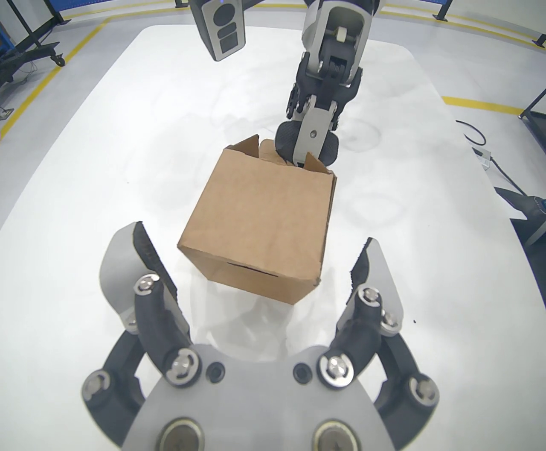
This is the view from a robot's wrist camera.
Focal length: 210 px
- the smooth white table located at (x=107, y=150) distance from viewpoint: 25.3 centimeters
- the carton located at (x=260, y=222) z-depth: 11.7 centimeters
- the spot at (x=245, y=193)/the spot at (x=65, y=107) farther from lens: the spot at (x=65, y=107)
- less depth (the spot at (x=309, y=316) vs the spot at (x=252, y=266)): the spot at (x=252, y=266)
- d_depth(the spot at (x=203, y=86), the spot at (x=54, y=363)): 17.1 centimeters
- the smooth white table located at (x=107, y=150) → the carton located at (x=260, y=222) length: 25.9 centimeters
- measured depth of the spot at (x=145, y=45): 37.9 centimeters
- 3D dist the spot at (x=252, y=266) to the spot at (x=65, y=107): 199.1 centimeters
